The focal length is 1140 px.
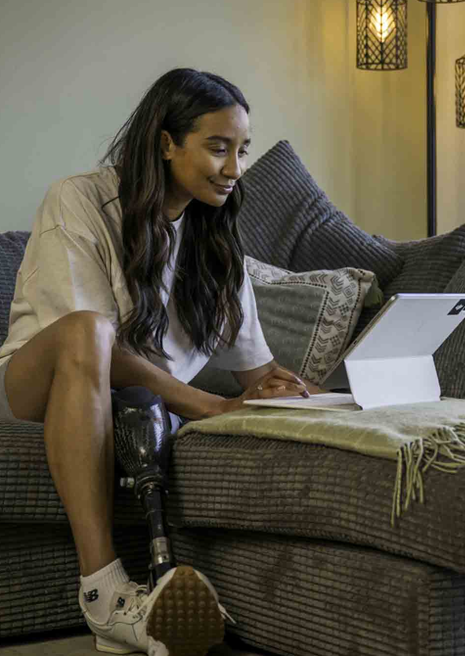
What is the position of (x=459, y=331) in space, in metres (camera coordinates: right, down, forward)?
(0.45, 0.01, 2.25)

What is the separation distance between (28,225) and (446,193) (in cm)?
142

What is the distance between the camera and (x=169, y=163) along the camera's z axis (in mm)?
2147

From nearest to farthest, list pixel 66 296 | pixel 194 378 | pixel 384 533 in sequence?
pixel 384 533
pixel 66 296
pixel 194 378

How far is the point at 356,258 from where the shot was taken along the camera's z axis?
2657mm

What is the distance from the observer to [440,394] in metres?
2.18

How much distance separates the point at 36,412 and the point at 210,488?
37cm

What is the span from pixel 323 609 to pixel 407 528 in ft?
0.76

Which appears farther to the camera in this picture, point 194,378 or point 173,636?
point 194,378

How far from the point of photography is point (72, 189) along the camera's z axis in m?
2.06

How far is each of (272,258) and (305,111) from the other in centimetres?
122

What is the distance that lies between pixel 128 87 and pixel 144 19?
0.22m

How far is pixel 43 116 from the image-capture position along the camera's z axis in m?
3.33

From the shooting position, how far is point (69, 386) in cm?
180

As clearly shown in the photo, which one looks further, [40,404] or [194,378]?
[194,378]

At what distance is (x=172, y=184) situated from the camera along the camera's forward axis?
2167 mm

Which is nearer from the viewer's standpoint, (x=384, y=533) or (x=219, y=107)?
(x=384, y=533)

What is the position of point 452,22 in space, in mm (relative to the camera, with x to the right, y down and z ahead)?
(740, -1027, 3794)

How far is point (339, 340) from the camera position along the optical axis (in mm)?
2472

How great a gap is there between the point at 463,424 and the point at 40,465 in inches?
27.7

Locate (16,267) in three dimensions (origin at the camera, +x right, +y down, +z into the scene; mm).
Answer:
(-462, -130, 2438)

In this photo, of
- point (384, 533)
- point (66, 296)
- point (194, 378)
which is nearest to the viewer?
point (384, 533)

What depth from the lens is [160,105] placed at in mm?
2130
